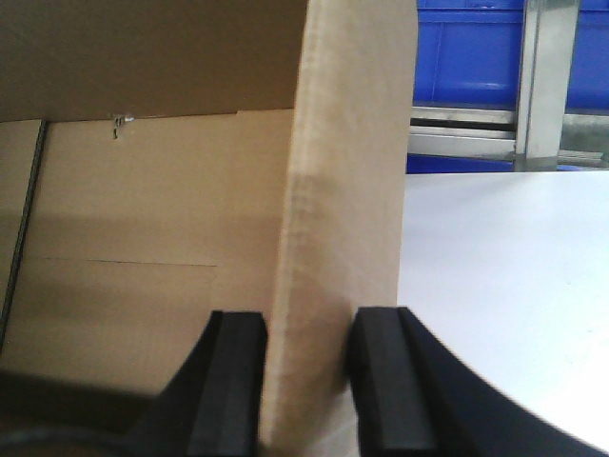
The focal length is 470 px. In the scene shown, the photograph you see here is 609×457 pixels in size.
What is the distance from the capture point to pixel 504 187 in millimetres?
592

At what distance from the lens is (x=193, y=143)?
387 mm

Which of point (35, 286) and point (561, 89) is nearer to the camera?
point (35, 286)

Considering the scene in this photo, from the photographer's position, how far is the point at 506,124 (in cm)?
65.2

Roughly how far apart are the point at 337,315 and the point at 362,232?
0.03 metres

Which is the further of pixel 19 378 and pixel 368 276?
pixel 19 378

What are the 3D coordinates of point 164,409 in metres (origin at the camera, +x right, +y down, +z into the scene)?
(-0.023, 0.031, 0.076)

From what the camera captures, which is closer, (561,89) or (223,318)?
(223,318)

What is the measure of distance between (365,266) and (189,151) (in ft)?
0.93

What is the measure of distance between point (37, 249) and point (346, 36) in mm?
401

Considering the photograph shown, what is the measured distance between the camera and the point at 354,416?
122mm

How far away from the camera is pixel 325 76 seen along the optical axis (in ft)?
0.31

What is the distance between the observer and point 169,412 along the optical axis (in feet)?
0.25

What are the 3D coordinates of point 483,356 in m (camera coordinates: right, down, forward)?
(0.190, 0.153, 0.509)

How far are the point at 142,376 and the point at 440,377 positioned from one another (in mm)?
322

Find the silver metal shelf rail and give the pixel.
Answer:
[461,118]

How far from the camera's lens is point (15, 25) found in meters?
0.28

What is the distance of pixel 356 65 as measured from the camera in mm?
110
